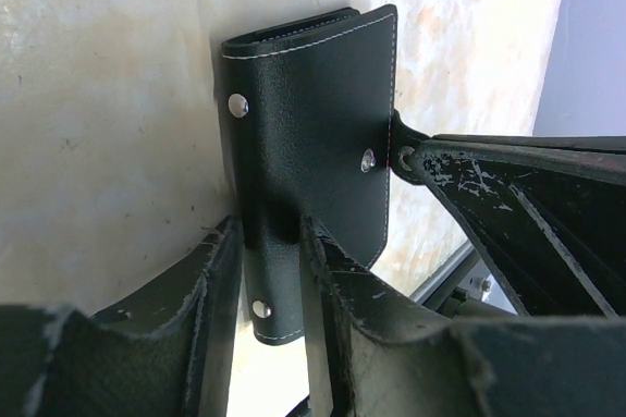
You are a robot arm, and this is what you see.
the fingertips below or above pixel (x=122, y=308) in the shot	Above.
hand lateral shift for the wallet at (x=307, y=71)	Right 0.5 in.
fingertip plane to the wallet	1.1 in.
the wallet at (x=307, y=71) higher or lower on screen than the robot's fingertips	Higher.
